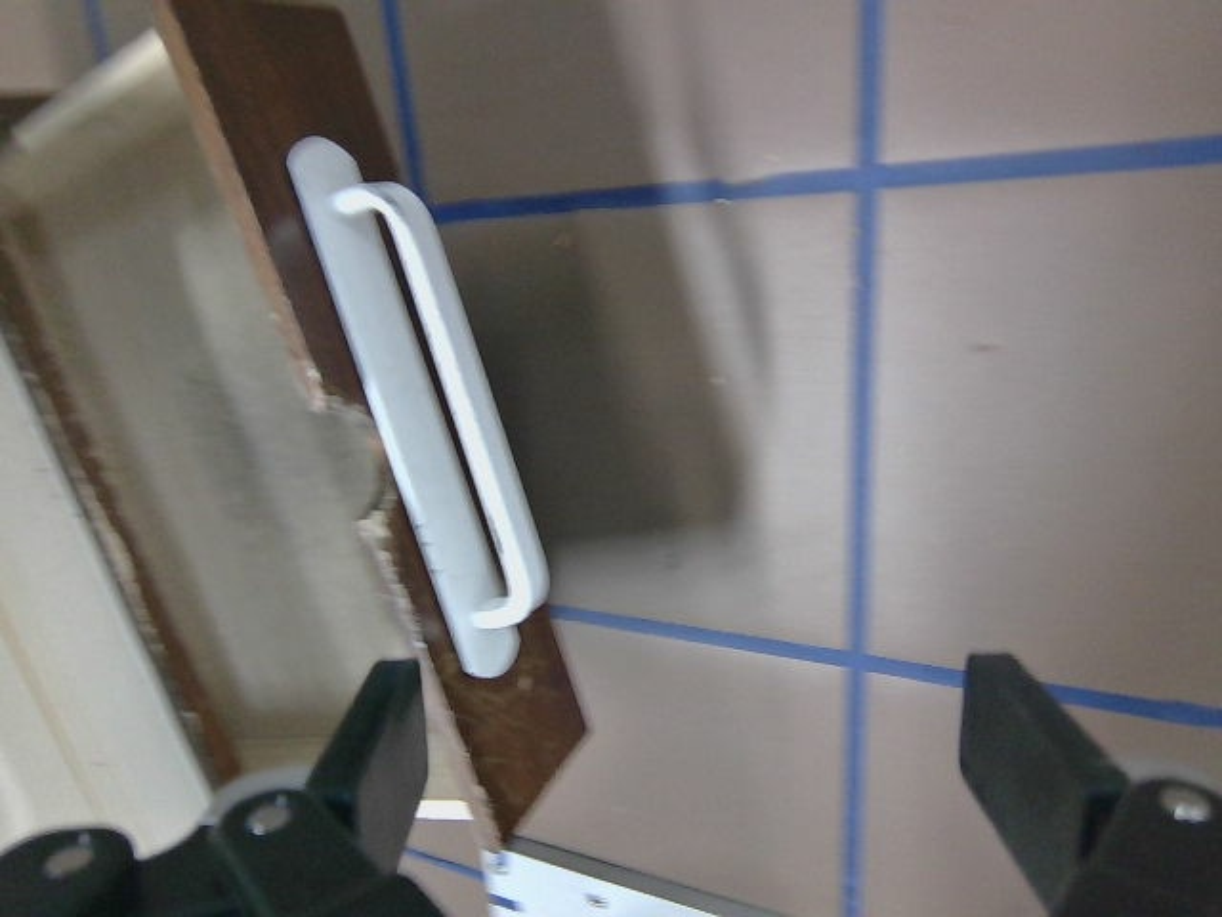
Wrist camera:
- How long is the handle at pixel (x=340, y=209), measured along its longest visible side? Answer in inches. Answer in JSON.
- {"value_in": 7.6}
